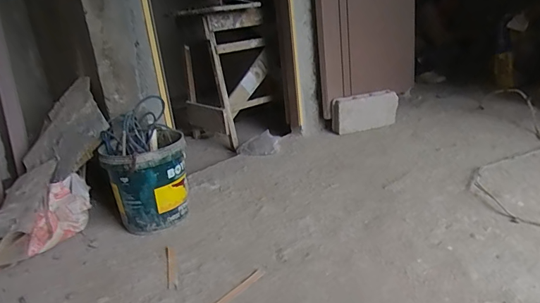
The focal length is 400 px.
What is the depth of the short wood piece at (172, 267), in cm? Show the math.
Edge pixels: (170, 247), (173, 289)
Actual span ~ 13.0 cm
Apparent span = sqrt((173 - 170)**2 + (289 - 247)**2) = 42 px
Distance from the camera = focal length * actual span / apparent span = 400 * 13.0 / 42 = 123.8 cm
